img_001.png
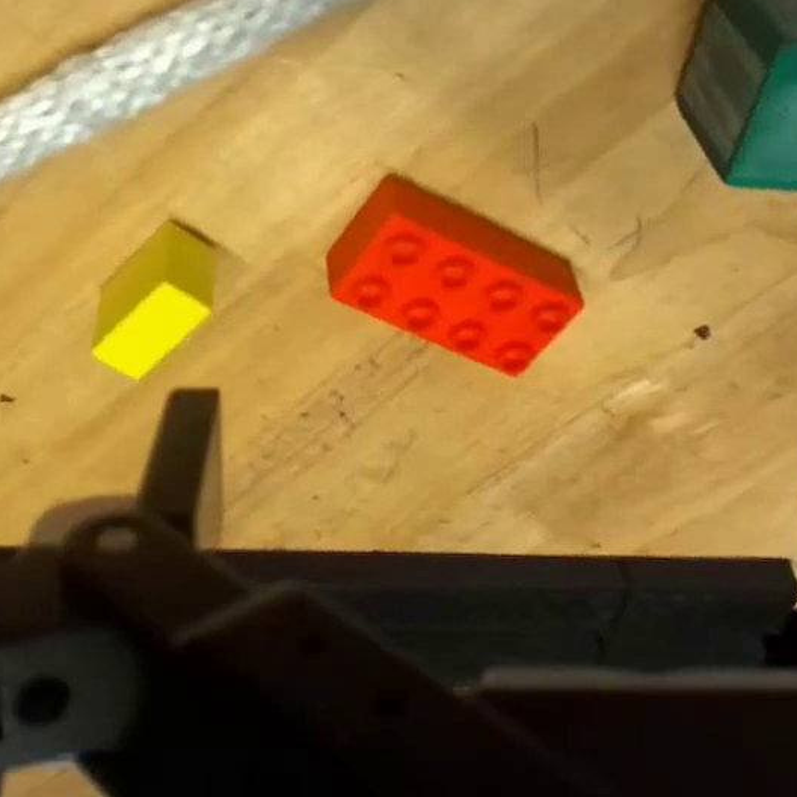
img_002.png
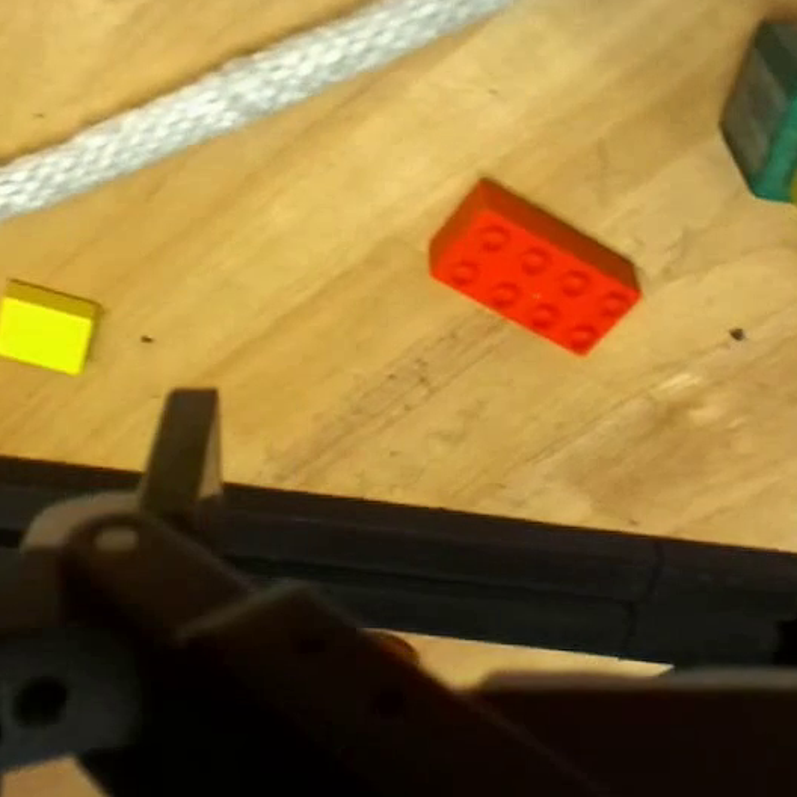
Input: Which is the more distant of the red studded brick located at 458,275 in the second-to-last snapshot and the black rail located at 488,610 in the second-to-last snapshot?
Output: The black rail is deeper.
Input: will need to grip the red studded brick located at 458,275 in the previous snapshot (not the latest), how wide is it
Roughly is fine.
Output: 0.04 m or so.
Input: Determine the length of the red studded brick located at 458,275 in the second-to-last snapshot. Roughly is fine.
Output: Roughly 0.07 m at its longest.
